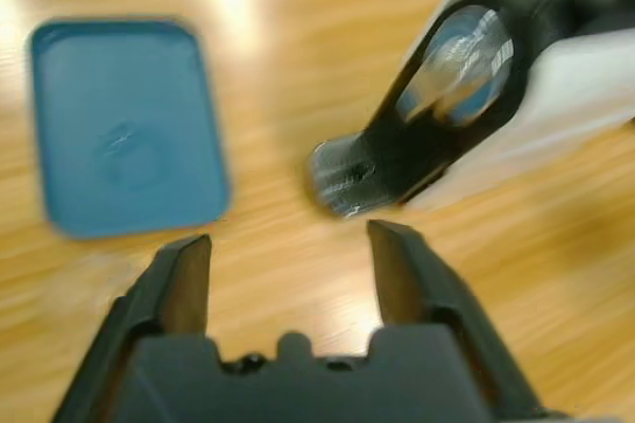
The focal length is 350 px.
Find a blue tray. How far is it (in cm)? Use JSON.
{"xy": [129, 149], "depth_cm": 34.0}
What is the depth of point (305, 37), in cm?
40.8
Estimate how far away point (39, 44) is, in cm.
34.1
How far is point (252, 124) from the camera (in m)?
0.373
